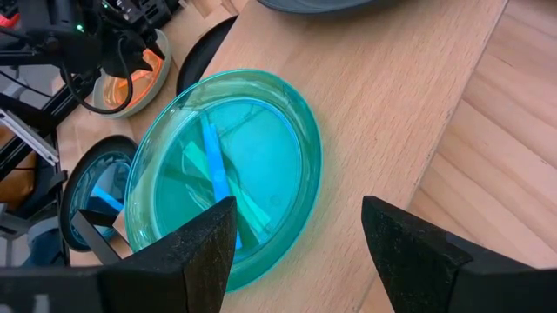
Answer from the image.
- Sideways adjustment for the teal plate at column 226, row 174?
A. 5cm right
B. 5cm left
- B.
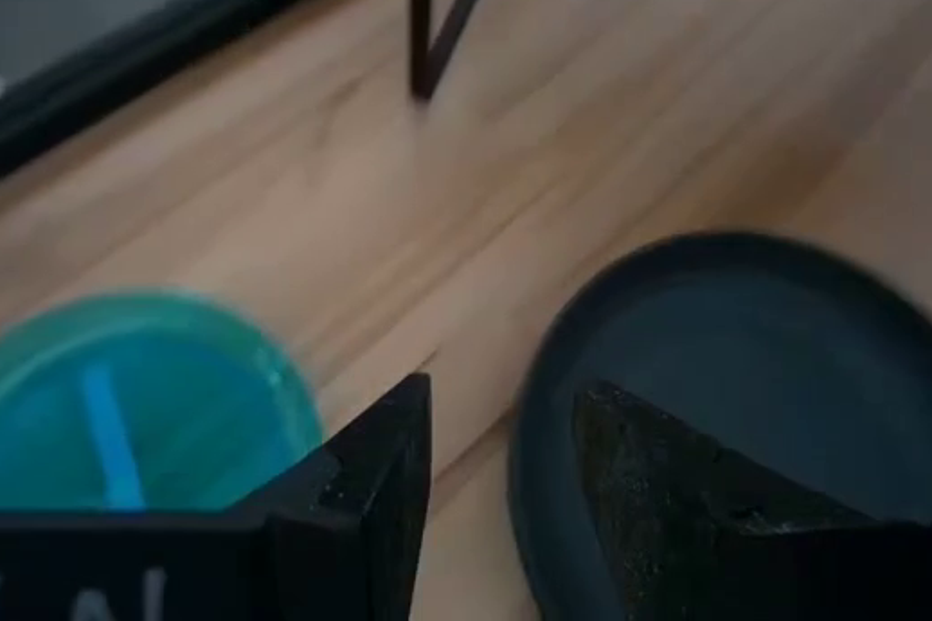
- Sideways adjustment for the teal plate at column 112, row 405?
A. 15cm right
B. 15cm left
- B.
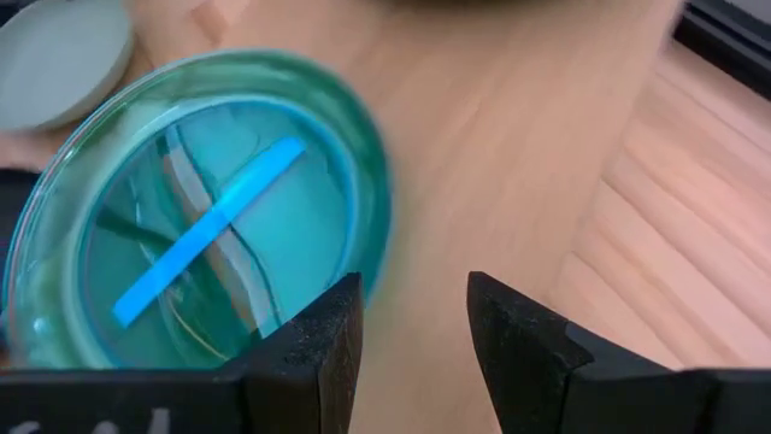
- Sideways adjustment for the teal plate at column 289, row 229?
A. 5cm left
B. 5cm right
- A.
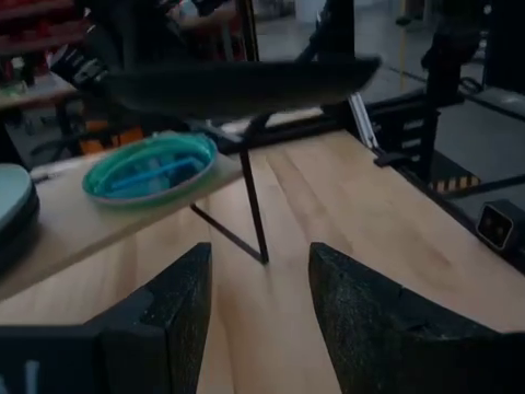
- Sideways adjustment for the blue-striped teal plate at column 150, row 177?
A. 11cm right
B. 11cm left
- B.
